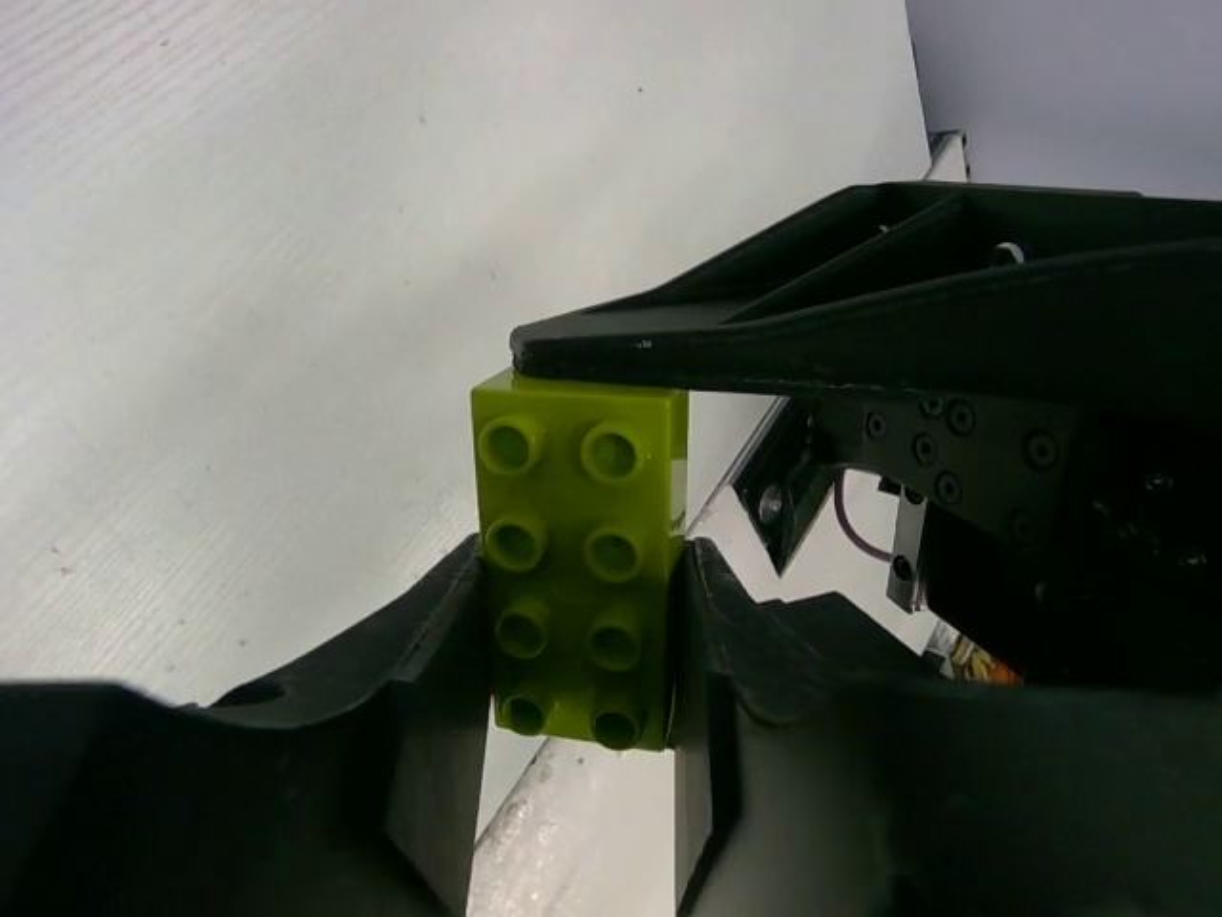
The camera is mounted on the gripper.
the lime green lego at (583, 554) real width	3.1 cm
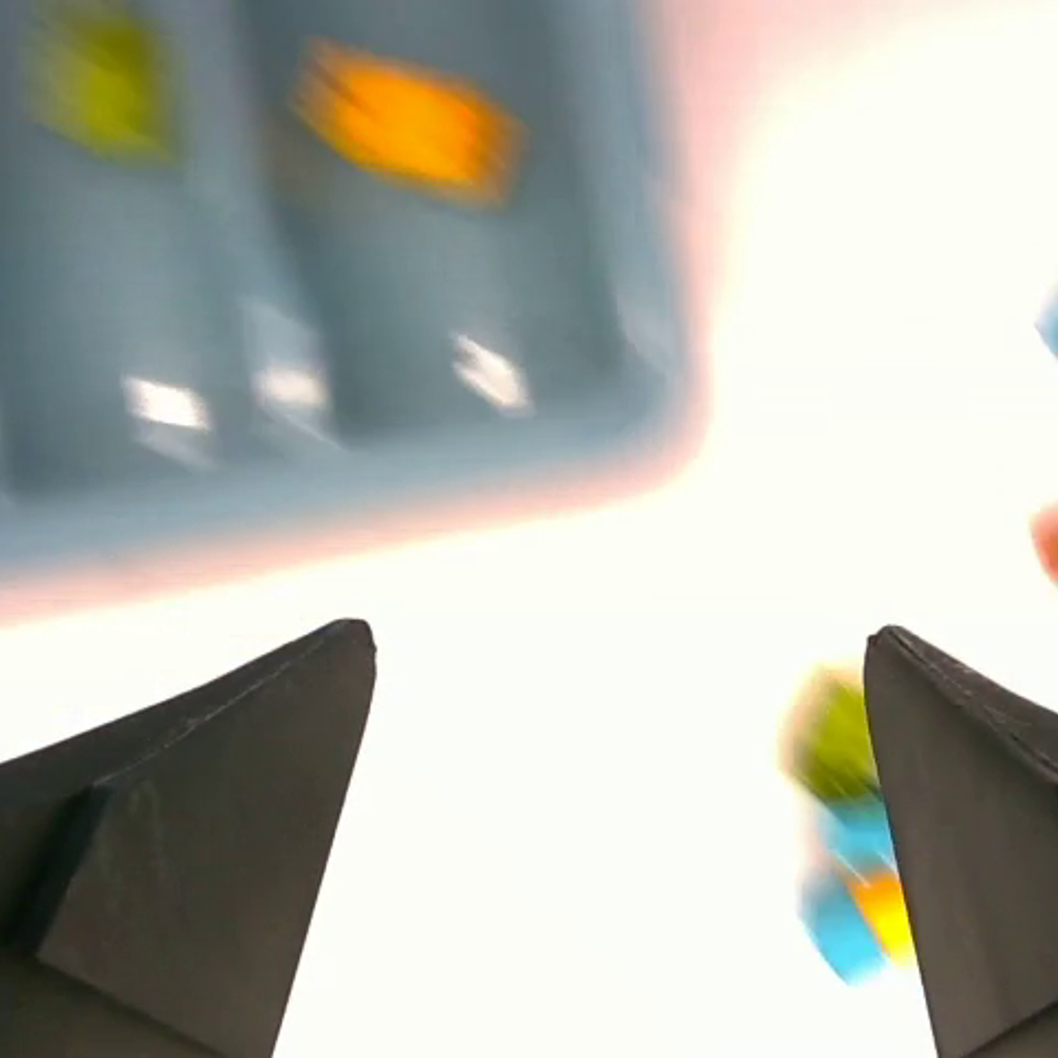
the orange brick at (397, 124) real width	4.1 cm
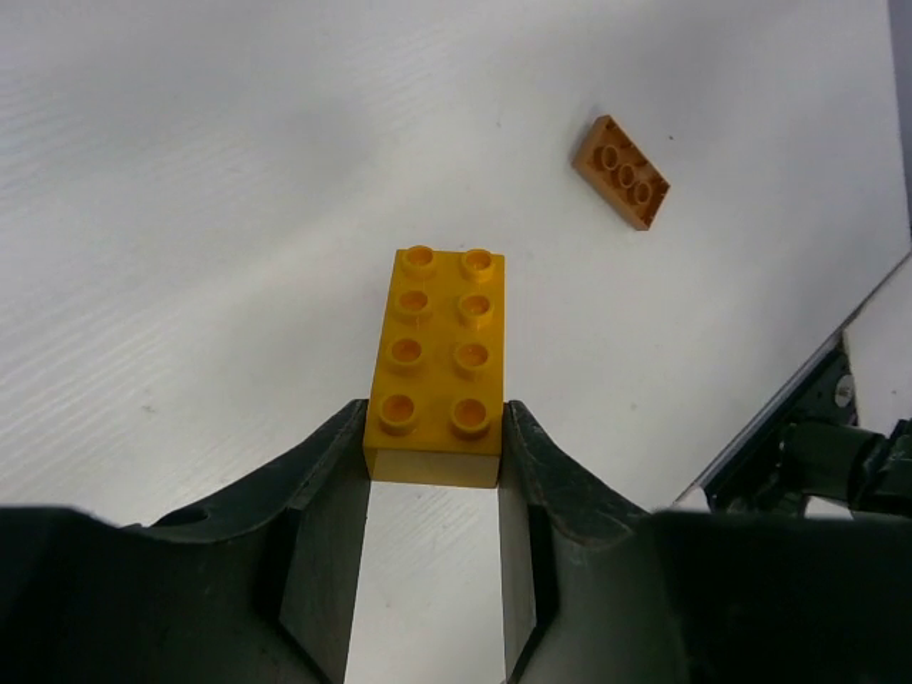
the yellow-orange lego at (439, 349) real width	3.1 cm
